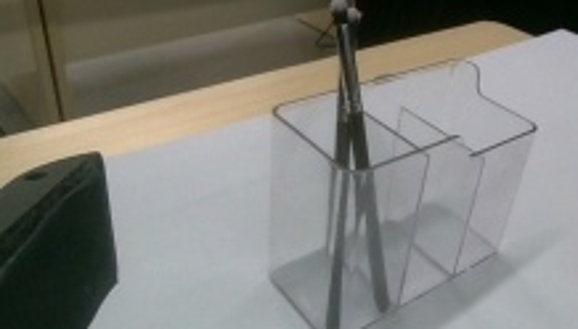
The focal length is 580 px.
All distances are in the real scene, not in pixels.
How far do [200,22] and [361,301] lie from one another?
147.1 centimetres

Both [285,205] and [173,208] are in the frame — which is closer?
[285,205]

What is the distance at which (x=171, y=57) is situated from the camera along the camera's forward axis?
2010mm

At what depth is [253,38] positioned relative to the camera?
2.198 meters

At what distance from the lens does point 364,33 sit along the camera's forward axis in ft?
4.950

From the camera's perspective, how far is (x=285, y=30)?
7.475 feet

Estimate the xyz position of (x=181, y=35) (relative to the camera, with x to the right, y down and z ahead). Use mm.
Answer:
(-299, -362, 1622)

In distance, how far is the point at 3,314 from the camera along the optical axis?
0.066 meters

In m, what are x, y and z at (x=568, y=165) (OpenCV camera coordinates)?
(0.208, 0.001, 0.414)

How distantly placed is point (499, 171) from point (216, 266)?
0.515 ft

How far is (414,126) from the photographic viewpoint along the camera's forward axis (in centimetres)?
30.0

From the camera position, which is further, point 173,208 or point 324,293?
point 173,208

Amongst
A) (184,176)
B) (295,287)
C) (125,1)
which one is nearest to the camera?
(295,287)

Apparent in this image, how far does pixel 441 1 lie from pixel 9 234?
153.0 centimetres

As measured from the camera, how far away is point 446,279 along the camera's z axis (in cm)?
30.8

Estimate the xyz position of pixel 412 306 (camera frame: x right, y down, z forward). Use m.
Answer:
(0.064, 0.073, 0.298)

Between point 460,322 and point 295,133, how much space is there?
0.135 meters

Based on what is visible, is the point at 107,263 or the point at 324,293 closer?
the point at 107,263

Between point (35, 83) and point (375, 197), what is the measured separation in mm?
1452

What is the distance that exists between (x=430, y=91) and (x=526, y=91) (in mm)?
243

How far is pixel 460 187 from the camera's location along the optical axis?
26.5 centimetres

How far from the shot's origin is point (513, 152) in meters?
0.280

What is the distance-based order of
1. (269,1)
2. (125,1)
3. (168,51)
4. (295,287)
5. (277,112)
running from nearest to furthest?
(277,112) < (295,287) < (125,1) < (269,1) < (168,51)
